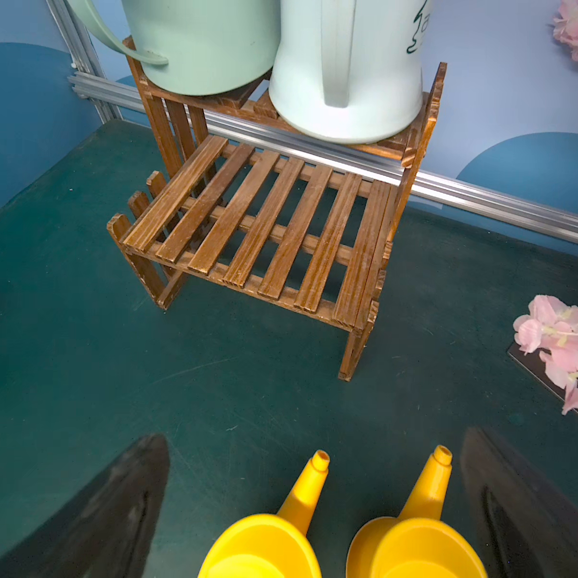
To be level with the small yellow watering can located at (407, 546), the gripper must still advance 8.1 centimetres.
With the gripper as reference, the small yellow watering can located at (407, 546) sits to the right.
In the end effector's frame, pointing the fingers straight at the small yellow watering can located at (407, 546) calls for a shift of 8.1 centimetres to the right and 21.3 centimetres down.
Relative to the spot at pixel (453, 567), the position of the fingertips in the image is higher.
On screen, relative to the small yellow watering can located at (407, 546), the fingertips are higher.
